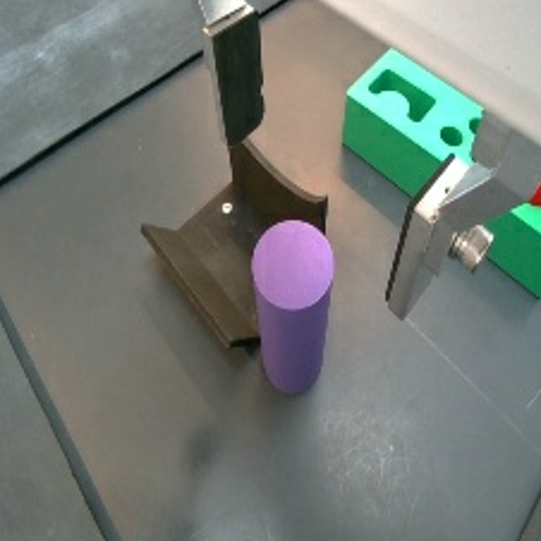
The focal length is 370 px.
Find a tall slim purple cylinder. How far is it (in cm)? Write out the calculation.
Pixel: (293, 262)
Endpoints: (259, 310), (328, 303)
Span in the image = sqrt((328 - 259)^2 + (310 - 303)^2) = 69 px
True span: about 4.2 cm
Depth = focal length * true span / span in the image = 370 * 4.2 / 69 = 22.5 cm
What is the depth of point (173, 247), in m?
0.325
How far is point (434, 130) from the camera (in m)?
0.352
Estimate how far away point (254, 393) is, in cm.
29.4
